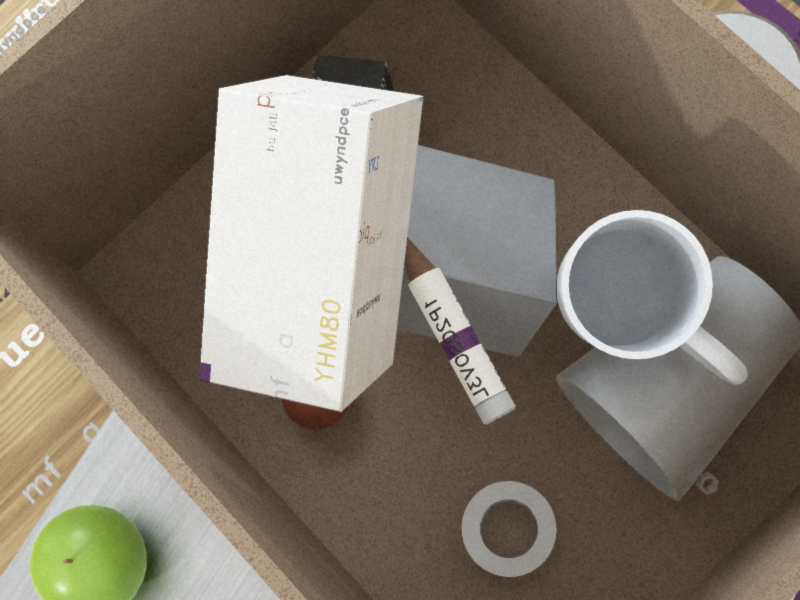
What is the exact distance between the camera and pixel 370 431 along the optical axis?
2.408ft

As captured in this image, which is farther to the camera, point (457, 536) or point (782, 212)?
point (457, 536)

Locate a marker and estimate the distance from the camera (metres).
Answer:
(457, 337), 0.591 metres

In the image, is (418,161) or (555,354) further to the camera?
(555,354)

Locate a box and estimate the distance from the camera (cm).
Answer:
(307, 237), 52.8 cm

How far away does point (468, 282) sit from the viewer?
2.019ft

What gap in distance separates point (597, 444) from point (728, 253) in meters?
0.135

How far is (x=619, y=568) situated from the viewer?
70.4 cm

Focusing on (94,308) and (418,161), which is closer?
(418,161)

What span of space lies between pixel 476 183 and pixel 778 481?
9.53 inches

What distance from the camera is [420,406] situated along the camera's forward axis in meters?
0.734

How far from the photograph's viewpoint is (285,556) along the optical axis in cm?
55.0

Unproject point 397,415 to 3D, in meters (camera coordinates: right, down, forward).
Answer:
(-0.001, 0.067, 0.734)

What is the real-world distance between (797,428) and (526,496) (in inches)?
6.24

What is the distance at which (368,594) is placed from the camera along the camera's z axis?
71.1 cm

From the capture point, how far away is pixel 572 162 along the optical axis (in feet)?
2.487

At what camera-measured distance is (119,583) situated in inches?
26.94

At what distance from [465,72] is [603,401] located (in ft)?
0.803

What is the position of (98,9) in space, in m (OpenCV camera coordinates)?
(-0.139, -0.134, 0.583)
